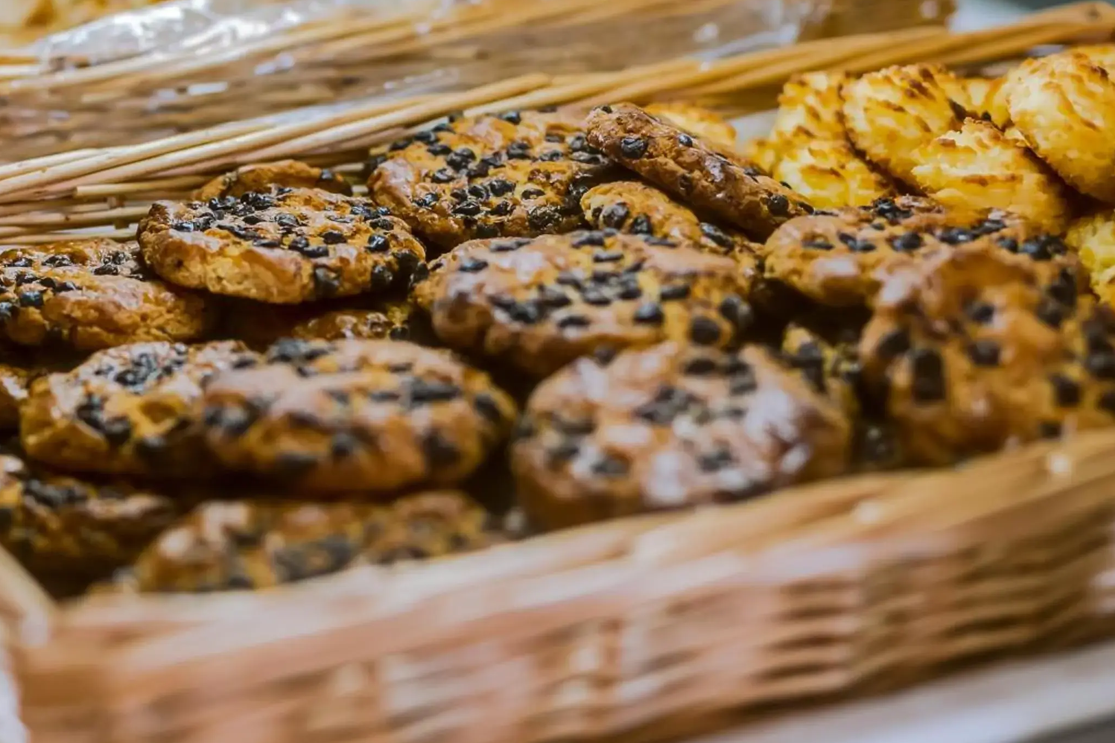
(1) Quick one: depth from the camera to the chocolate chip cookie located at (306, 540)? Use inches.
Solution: 17.4 in.
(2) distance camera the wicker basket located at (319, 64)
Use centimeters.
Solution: 63.7 cm.
